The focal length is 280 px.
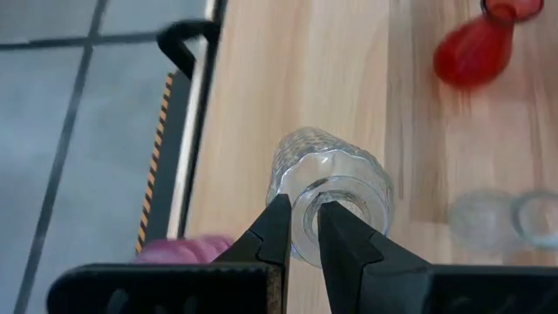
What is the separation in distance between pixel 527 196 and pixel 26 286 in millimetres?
1910

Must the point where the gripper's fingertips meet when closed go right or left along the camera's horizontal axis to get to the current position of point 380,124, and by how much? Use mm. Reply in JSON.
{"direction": "right", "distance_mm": 89}

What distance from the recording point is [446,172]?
298 millimetres

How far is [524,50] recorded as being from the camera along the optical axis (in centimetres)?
30.9

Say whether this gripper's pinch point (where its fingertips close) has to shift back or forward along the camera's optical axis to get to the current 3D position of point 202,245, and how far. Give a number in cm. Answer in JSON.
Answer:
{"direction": "forward", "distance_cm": 12.0}

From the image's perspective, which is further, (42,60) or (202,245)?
(42,60)

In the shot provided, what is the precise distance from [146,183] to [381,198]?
1410 millimetres

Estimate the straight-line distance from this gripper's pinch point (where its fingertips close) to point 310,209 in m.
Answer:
0.005

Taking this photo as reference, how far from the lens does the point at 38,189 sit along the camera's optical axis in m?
1.48

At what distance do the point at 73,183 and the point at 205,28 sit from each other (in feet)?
4.86

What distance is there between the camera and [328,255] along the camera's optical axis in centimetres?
8.7

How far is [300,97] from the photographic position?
306 mm

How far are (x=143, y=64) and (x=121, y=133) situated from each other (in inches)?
15.52

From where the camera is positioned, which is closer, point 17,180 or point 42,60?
point 17,180

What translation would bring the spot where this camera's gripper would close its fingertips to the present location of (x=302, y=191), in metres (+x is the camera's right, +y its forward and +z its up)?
(-0.001, 0.010, 0.005)

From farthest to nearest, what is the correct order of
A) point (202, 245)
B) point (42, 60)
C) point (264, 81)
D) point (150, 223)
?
1. point (42, 60)
2. point (150, 223)
3. point (264, 81)
4. point (202, 245)

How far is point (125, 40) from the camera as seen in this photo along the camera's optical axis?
5.283ft

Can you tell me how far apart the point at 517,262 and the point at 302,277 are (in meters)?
0.20

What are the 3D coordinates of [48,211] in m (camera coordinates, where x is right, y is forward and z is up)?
(-1.194, 1.435, -0.268)

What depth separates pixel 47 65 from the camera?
1.70m

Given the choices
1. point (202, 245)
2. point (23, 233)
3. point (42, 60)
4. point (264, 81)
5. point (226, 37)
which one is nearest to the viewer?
point (202, 245)

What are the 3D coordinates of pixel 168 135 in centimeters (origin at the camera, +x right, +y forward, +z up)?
(-55.0, 138.2, 11.6)

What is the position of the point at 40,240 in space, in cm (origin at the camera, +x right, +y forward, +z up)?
(-120.6, 140.2, -40.7)

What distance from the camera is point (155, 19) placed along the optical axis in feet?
5.25

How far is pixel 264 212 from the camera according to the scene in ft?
0.29

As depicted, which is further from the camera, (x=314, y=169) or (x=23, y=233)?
(x=23, y=233)

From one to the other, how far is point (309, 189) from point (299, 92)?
20.7cm
